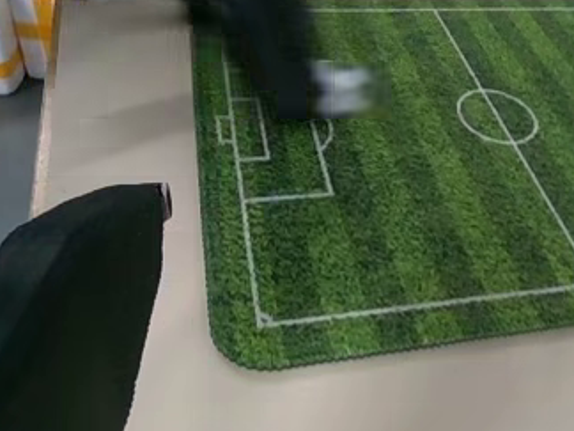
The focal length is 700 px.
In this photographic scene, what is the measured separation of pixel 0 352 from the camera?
6.7 cm

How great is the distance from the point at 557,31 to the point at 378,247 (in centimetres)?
17.4

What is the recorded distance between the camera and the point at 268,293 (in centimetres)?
20.0

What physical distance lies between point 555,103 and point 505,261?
0.10 meters

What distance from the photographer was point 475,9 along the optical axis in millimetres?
326

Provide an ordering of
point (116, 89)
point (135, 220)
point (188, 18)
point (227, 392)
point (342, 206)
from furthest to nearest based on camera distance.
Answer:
point (188, 18) → point (116, 89) → point (342, 206) → point (227, 392) → point (135, 220)

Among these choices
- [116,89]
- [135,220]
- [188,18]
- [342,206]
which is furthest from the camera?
[188,18]

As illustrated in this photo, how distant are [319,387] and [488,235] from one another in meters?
0.08

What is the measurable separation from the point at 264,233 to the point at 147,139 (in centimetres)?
6.1

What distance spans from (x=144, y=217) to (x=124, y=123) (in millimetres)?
161

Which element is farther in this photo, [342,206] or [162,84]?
[162,84]

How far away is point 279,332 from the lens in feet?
0.63

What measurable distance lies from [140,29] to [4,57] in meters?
1.32

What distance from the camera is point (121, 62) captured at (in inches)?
11.04

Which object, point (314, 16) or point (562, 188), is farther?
point (314, 16)

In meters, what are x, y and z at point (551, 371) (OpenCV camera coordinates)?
(0.070, 0.042, 0.184)

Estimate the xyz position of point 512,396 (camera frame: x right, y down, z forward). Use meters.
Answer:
(0.058, 0.046, 0.179)

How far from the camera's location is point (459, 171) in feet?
0.79

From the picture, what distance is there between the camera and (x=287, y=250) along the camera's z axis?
0.694ft

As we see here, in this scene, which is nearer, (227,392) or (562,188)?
(227,392)

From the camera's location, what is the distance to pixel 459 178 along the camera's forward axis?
0.24 m

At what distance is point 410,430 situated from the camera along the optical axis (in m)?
0.17

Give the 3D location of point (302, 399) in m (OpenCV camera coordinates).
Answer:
(0.004, 0.045, 0.179)
